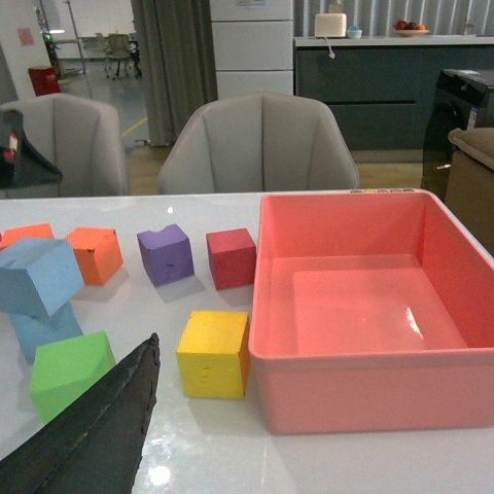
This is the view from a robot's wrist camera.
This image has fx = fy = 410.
The pink plastic bin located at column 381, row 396 — how far ahead of the fingertips along the approach axis (cm)?
Answer:
~15.9 cm
Find the gripper displacement, left-right and up-down in the camera view, that aligns it with the pink plastic bin. I need it in cm.
Answer:
right by 7.7 cm and down by 20.6 cm
